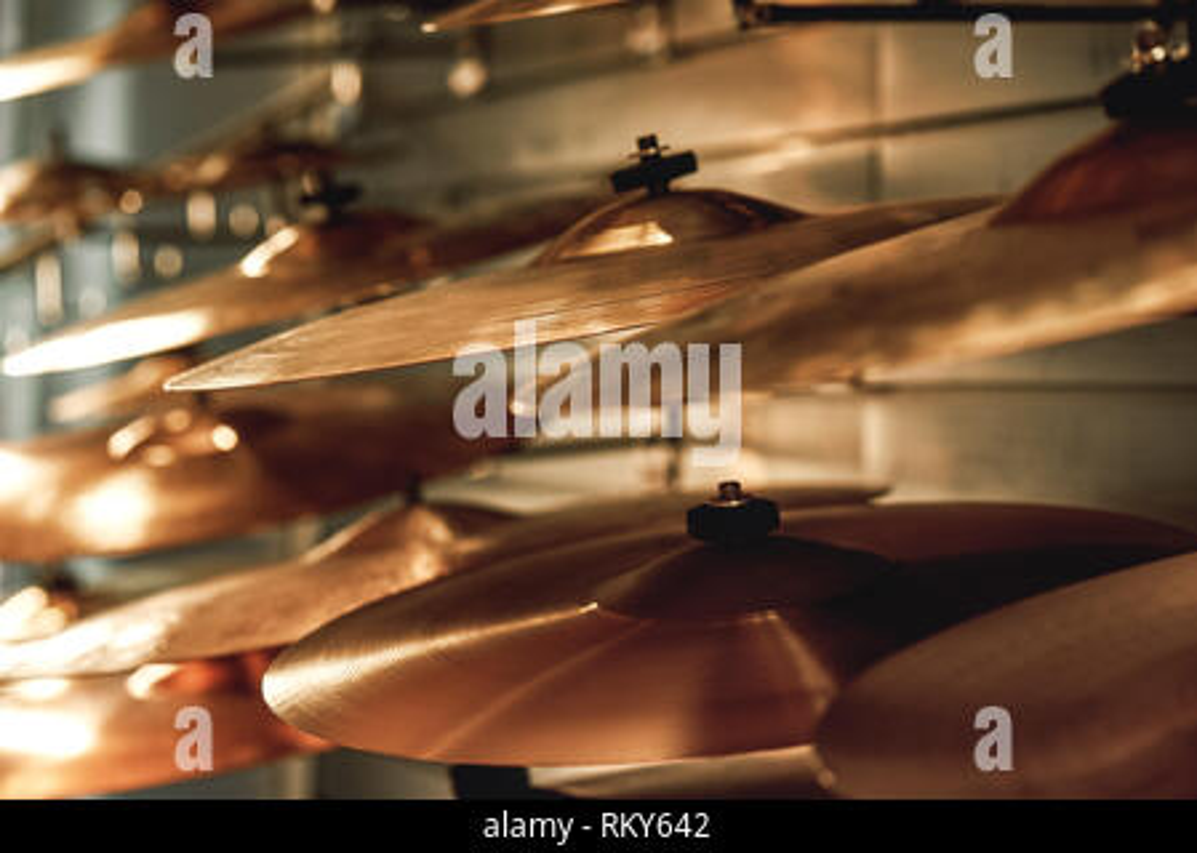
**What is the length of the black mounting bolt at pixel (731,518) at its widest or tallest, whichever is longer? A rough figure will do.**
The true length of the black mounting bolt at pixel (731,518), not its pixel size, is 4 cm.

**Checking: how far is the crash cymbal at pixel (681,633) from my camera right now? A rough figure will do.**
By my estimate, the crash cymbal at pixel (681,633) is 84 cm from the camera.

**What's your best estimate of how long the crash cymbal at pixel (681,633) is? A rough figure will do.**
The true length of the crash cymbal at pixel (681,633), not its pixel size, is 39 cm.

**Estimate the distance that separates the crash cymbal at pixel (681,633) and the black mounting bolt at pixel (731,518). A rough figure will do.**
The straight-line distance between the crash cymbal at pixel (681,633) and the black mounting bolt at pixel (731,518) is 9 cm.

